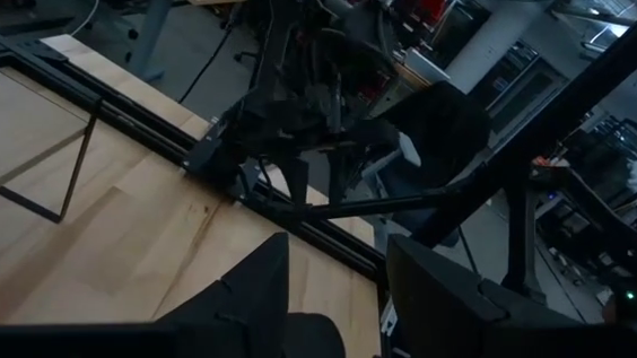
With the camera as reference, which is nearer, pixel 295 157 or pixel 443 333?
pixel 443 333

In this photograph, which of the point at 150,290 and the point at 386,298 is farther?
the point at 386,298

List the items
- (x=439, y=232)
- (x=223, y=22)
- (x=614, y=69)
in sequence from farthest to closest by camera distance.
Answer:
(x=223, y=22)
(x=439, y=232)
(x=614, y=69)

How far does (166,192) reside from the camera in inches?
22.07

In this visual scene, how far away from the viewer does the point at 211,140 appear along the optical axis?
27.04 inches

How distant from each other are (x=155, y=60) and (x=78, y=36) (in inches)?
19.70

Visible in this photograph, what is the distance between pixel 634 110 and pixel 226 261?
6.215 metres

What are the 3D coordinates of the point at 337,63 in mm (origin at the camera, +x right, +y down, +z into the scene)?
(20, -128, 414)

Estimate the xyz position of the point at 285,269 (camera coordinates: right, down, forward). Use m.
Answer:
(-0.008, 0.022, 0.090)

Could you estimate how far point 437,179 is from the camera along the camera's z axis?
2180 mm

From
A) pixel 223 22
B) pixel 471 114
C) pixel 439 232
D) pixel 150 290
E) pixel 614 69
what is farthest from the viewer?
pixel 223 22

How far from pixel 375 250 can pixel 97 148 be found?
1.756 feet

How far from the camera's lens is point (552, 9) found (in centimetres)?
488.1

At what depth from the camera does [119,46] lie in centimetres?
248.3

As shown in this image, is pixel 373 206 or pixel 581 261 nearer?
pixel 373 206

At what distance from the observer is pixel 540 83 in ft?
16.483

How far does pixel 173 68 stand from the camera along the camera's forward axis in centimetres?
276.1

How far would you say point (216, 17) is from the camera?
13.131 ft

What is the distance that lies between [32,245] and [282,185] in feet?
1.474

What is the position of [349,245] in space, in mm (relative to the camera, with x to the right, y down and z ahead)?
(61, 132, 721)

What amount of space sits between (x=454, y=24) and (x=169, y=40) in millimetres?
3819

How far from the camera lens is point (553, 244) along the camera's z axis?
5.012 metres

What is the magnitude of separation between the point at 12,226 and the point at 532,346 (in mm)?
500
